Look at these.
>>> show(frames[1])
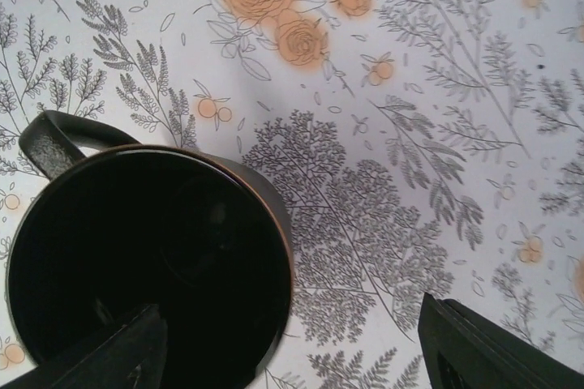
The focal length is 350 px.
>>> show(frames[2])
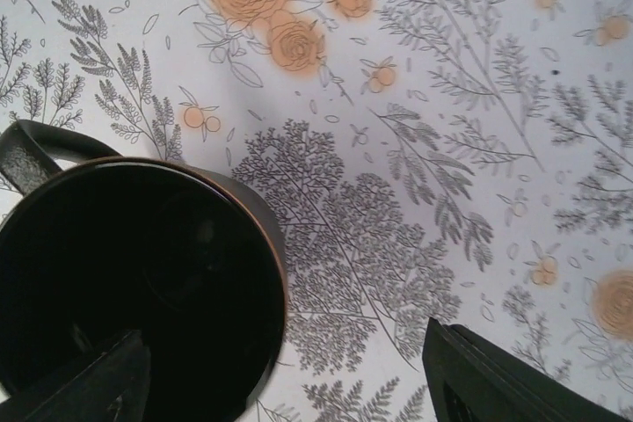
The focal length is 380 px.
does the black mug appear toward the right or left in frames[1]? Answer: Left.
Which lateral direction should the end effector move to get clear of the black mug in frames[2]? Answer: Right.
